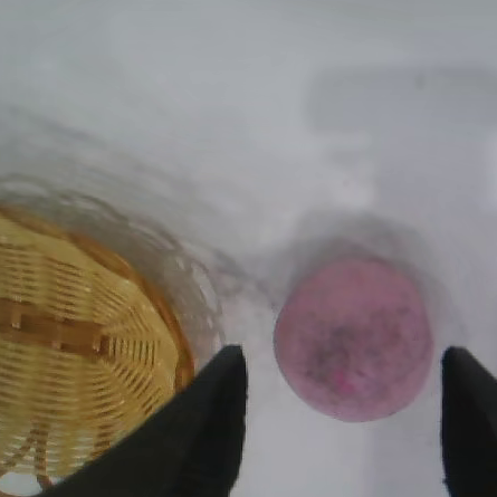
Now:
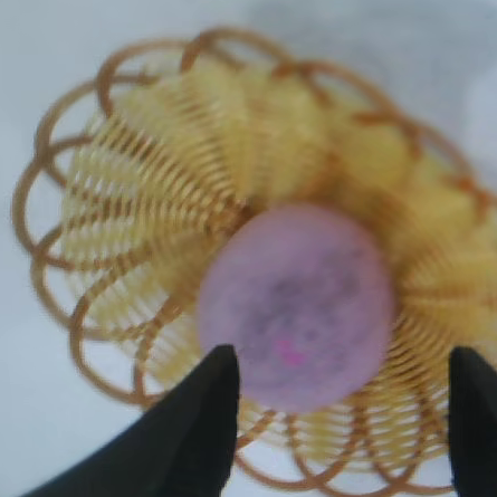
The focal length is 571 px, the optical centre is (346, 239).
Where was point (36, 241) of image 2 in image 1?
out of view
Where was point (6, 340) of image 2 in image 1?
out of view
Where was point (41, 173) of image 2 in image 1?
out of view
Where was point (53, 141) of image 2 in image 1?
out of view
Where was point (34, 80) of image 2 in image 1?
out of view
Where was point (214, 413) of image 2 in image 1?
on the gripper
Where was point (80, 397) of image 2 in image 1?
out of view
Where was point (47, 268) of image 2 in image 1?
out of view
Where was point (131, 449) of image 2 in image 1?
on the gripper
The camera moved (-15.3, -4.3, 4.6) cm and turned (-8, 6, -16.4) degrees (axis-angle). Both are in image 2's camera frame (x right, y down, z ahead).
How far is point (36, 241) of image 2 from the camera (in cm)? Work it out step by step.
Match in image 1: out of view, so can't triangulate
Depth by eye ≈ 20.1 cm
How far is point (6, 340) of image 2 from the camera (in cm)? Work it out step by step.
Match in image 1: out of view, so can't triangulate
Depth by eye ≈ 21.7 cm
